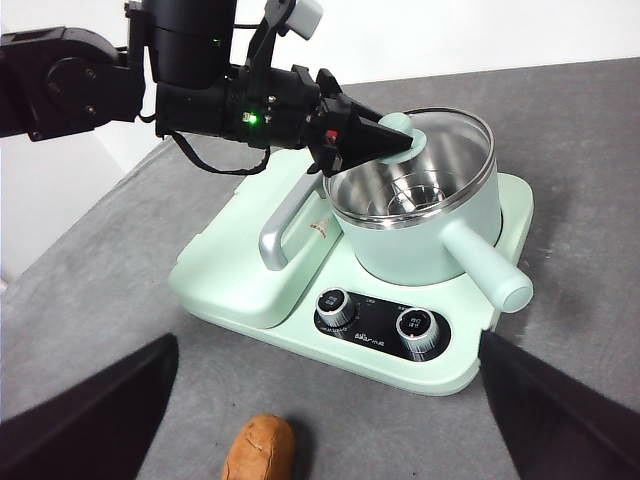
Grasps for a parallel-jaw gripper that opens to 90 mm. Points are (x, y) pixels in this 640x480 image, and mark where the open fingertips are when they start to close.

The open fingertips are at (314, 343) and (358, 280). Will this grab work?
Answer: No

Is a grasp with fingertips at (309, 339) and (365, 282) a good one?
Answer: No

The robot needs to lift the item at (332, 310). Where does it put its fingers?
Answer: [[310, 295], [369, 326]]

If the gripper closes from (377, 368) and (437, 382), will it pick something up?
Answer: No

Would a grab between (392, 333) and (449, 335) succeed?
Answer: Yes

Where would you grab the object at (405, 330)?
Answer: [[390, 344], [450, 322]]

